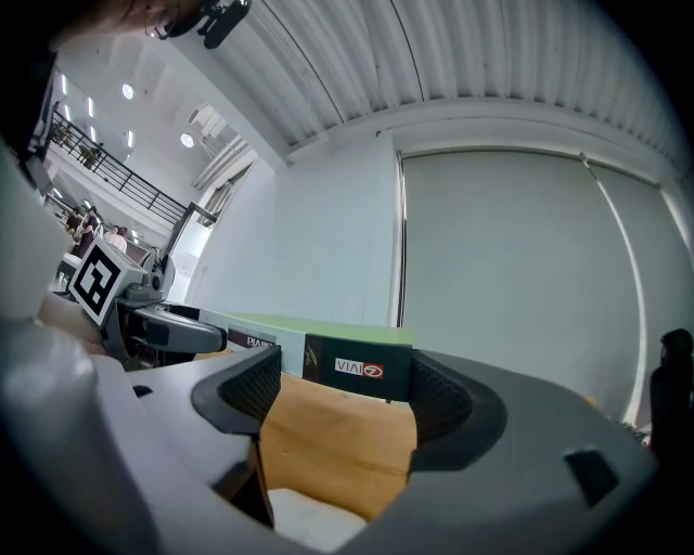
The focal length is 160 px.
**Which one's further back, the surface at 333,172 or the surface at 208,224?**
the surface at 208,224

**What is the depth value of the surface at 346,417?**
17.3 in

**How much extra distance from the camera does the surface at 232,209 have compared with the surface at 300,242?**
33.2 in

**Checking: how far is the surface at 208,224 from the surface at 210,307?**
123.5 in

